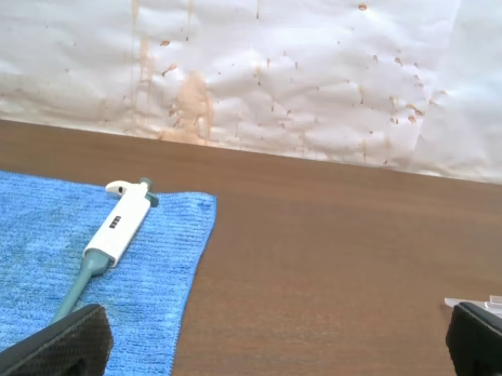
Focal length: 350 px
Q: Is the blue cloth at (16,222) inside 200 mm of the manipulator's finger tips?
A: Nope
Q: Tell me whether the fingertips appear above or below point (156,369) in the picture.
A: Above
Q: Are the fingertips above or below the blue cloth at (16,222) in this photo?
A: Below
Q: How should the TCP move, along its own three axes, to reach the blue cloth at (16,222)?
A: Left by 281 mm, then down by 113 mm, then forward by 225 mm
